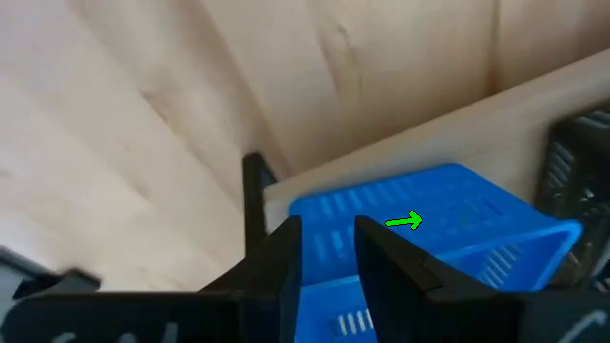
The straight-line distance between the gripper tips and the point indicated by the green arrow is 3.8 cm.
